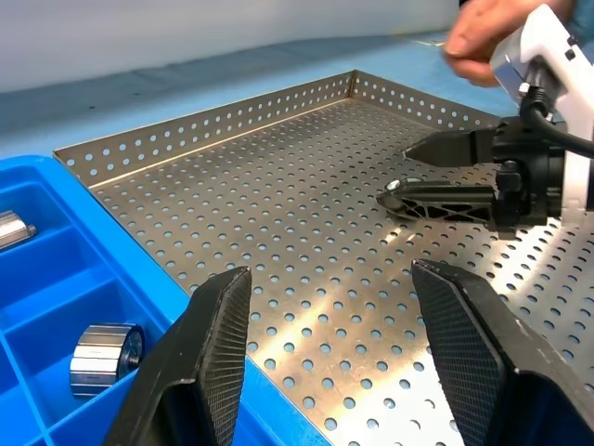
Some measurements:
**how much deeper in the frame is the point at (295, 238) than the point at (346, 401)**
The point at (295, 238) is farther by 9.5 centimeters.

**Work out how far the point at (298, 189) is from the point at (497, 249).**
Around 17.5 centimeters, point to point.

**Estimate how far from the lens the point at (295, 194) is.**
33.5 centimeters or so.

